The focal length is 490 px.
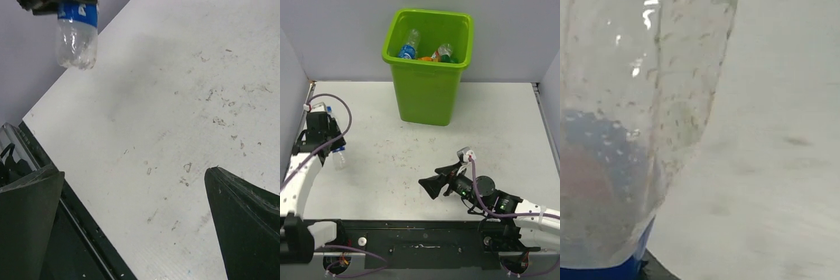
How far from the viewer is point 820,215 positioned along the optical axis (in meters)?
0.360

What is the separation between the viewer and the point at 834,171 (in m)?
0.364

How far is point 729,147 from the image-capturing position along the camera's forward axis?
333mm

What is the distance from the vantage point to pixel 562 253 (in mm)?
84

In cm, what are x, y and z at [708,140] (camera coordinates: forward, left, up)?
(32.7, -0.4, -0.1)

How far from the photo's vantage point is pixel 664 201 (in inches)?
12.35

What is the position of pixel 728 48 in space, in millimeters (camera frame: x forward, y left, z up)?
(334, -16, 58)

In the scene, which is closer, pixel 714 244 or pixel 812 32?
pixel 714 244

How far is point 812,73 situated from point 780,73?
0.078 ft

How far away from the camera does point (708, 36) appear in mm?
328

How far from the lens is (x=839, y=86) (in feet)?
1.203

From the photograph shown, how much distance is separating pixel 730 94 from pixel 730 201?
0.069m

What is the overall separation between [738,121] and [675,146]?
0.047 meters

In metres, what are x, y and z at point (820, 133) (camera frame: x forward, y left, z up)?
(0.360, -0.077, 0.003)

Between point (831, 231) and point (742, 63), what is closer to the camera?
point (742, 63)

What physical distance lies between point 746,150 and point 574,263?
0.850ft

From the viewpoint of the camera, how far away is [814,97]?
0.359 m

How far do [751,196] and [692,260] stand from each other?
0.058 meters

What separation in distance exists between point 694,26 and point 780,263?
16.7 centimetres

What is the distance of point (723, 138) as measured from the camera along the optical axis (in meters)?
0.332

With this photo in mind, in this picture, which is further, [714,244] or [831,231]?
[831,231]
